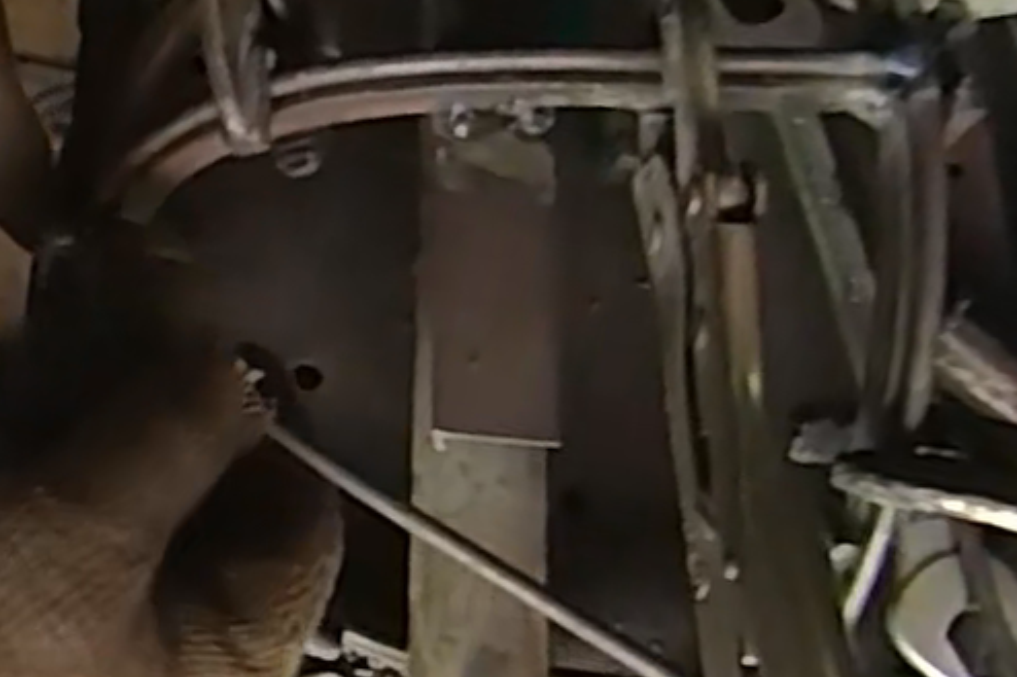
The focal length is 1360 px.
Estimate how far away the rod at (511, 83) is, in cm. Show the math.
Endpoints: (123, 163), (916, 61)
Real size ~ 17.9 cm
Apparent size = sqrt((916 - 123)**2 + (163 - 61)**2) = 800 px
Distance = focal length * real size / apparent size = 1360 * 17.9 / 800 = 30.4 cm
